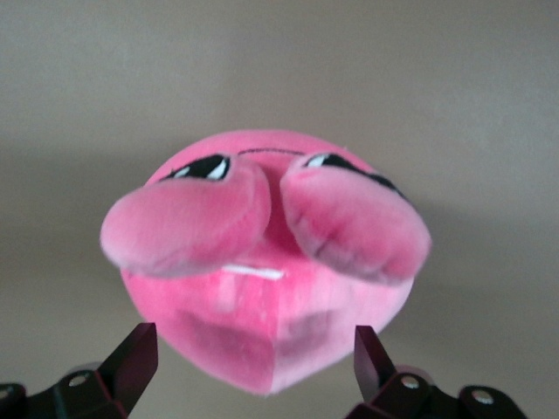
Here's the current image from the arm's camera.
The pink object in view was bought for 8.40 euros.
Question: Where along the depth axis is the spot at (247, 127), counting from the camera? (in cm) Use a full sentence.
Answer: The range from the camera to the spot at (247, 127) is 26.7 cm.

Question: Looking at this photo, what's the depth of the spot at (237, 53)? (in cm) Use a full sentence.
Answer: The spot at (237, 53) sits 25.5 cm from the camera.

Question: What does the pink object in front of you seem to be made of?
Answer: Soft plush fabric

Question: Between the toy @ (266, 262) and the spot at (146, 42), how far is it? (in cm) Use a full sentence.
Answer: In the real scene, the spot at (146, 42) and the toy @ (266, 262) are separated by 20.9 cm, point to point.

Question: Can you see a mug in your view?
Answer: No, there's no mug.

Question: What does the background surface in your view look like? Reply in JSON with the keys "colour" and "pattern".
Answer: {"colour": "greyish beige", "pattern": "plain"}

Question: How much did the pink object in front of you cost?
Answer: The pink object cost 8.40 euros.

